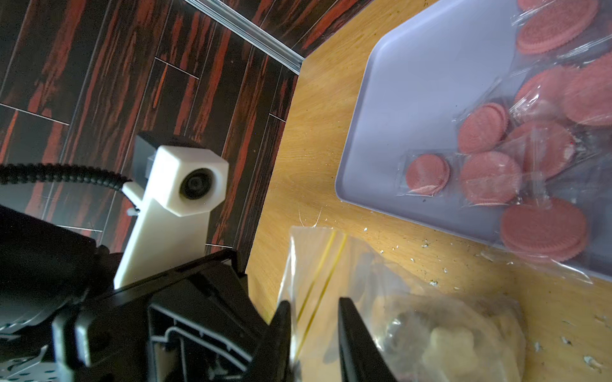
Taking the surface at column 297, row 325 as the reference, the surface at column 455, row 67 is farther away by 15.4 cm.
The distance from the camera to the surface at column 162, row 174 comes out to 11.1 cm.
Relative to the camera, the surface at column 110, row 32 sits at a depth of 54.7 cm.
